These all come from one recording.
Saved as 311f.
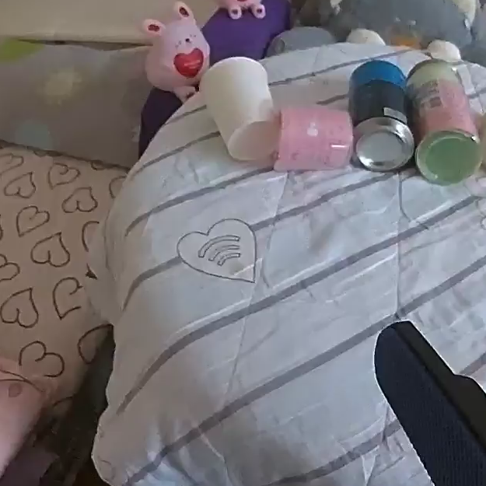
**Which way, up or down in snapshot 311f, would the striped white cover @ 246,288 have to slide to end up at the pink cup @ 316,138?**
Up

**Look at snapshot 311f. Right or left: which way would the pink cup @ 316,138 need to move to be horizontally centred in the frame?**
Left

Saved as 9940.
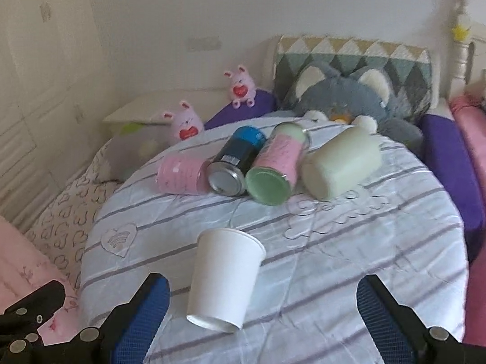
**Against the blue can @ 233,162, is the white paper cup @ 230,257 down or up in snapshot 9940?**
Down

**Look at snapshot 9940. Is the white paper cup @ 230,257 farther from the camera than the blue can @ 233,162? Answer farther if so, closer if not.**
Closer

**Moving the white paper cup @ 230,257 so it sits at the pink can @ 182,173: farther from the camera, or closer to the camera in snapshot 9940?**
Farther

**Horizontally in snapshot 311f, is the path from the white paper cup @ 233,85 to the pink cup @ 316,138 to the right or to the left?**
Right

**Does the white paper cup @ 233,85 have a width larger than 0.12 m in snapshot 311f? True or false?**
False

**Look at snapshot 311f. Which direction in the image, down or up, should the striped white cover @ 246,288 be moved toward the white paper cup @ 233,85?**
Up

